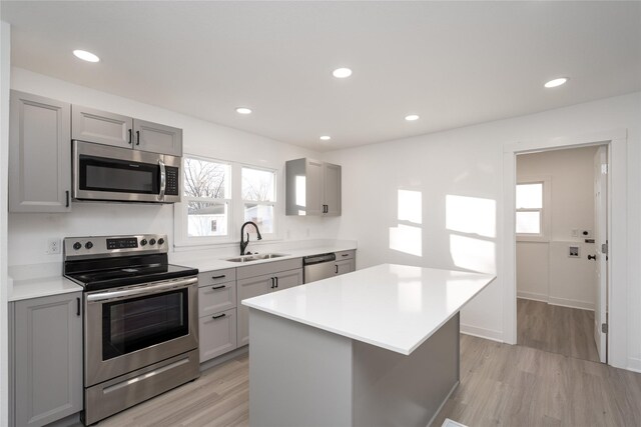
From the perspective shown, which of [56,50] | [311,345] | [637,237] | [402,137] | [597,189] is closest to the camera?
[311,345]

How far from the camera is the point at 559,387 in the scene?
247cm

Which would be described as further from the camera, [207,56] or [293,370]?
[207,56]

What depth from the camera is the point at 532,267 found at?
16.0ft

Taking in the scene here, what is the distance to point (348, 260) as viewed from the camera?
14.7 feet

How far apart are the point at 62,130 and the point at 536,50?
324 cm

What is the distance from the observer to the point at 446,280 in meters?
2.27

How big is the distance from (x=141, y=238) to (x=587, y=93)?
4.16 meters

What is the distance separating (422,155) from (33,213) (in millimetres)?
3900

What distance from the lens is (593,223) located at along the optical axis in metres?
4.39

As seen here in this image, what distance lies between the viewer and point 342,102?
2896 mm

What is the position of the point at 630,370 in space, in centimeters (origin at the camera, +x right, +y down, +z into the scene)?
(272, 138, 270)

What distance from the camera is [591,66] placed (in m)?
2.22

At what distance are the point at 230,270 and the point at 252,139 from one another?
1.81 m

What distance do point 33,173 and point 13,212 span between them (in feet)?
0.91

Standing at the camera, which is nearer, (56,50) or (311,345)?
(311,345)

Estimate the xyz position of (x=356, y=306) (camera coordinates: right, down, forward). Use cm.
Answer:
(19, 49, 162)

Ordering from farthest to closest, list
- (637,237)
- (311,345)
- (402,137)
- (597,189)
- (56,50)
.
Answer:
(402,137) → (597,189) → (637,237) → (56,50) → (311,345)

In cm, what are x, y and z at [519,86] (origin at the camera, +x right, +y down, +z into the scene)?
(164, -105, 254)

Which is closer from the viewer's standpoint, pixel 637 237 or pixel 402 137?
pixel 637 237

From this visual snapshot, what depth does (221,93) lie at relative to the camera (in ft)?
8.79

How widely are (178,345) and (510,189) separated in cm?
355

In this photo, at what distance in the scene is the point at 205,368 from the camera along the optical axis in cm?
277
